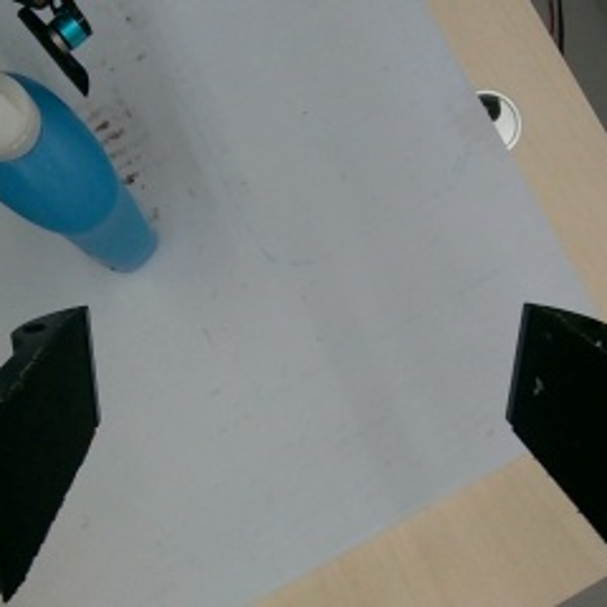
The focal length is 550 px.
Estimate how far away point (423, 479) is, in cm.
39.3
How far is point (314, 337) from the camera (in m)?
0.401
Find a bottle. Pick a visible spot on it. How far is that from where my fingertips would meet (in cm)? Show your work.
Where the fingertips would meet: at (288, 335), depth ~ 11.2 cm
Bottle: at (26, 147), depth ~ 22.4 cm
Ahead = object depth - fingertip depth = 22.4 - 11.2 = 11.2 cm
Right of the fingertips ~ -9.8 cm
Down from the fingertips ~ -7.0 cm
Distance = sqrt(ahead**2 + right**2 + down**2) = sqrt(11.2**2 + (-9.8)**2 + (-7.0)**2) = 16.4 cm
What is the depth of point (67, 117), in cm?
24.1
